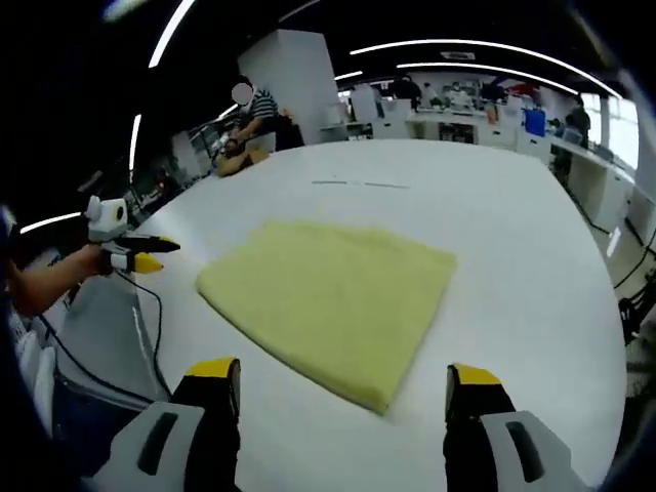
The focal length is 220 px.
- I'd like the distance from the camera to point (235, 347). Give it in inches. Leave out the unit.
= 8.8
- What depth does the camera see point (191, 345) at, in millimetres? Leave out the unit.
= 233
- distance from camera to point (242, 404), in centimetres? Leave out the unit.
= 16.8
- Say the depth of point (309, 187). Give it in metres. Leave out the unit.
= 0.583
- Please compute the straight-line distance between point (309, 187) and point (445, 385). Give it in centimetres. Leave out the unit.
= 56.7
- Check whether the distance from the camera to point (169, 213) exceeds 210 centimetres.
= No
